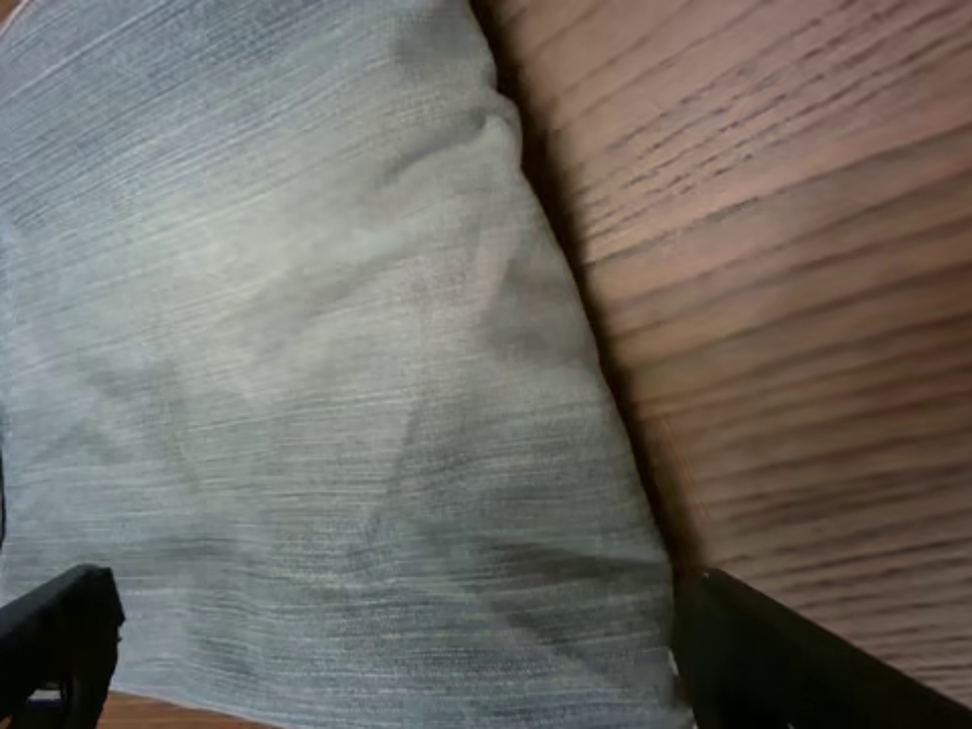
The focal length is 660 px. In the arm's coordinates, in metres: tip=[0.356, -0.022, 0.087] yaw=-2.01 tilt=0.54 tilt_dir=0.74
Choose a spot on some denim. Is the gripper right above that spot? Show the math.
Denim: pixel (260, 327)
Spot straight below the gripper: (538, 454)
Offset right in the picture ≈ -0.084 m
Offset up in the picture ≈ 0.023 m
Picture right, in the arm's axes = (cos(yaw), sin(yaw)) = (cos(-2.01), sin(-2.01)) = (-0.425, -0.905)
Picture up, in the arm's axes = (-sin(yaw), cos(yaw)) = (0.905, -0.425)
Move = offset right × picture right + offset up × picture up = -0.084 × (-0.425, -0.905) + 0.023 × (0.905, -0.425) = (0.057, 0.066) m
Target = tip + move = (0.356, -0.022) + (0.057, 0.066) = (0.413, 0.044) m
Length of the move = √(0.057² + 0.066²) = 0.087 m
Lined up (within 0.02 m)? 0.087 ≥ 0.02, so no
